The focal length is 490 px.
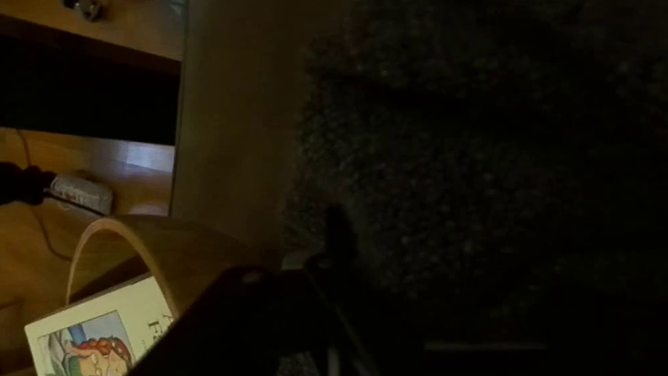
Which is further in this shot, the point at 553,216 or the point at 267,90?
the point at 267,90

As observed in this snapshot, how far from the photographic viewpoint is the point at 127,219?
0.943ft

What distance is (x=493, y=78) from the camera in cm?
13.7

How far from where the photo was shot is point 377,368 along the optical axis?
0.082 meters

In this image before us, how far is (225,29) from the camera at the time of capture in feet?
1.339

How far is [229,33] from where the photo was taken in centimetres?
40.6

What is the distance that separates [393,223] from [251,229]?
276 millimetres

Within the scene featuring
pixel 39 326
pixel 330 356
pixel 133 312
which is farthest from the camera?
pixel 39 326

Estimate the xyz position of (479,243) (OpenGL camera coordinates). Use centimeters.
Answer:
(3.8, -1.5, -13.0)

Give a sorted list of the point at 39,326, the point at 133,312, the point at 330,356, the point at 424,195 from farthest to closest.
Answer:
the point at 39,326
the point at 133,312
the point at 424,195
the point at 330,356

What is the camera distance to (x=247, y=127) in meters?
0.396

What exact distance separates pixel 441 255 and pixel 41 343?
14.29 inches

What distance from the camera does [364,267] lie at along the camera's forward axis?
140mm

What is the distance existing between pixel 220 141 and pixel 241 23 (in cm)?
10.0

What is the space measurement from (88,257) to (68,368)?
81 millimetres

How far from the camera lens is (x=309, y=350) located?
0.404ft

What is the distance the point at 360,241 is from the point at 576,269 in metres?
0.056

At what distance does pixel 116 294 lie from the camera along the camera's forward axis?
313mm

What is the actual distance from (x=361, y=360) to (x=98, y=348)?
0.307 metres

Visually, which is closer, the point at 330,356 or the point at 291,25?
the point at 330,356

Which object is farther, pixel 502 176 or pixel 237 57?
pixel 237 57

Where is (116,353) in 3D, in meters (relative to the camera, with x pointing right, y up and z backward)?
(-0.143, -0.109, -0.323)

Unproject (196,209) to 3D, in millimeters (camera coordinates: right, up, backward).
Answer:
(-124, -19, -444)
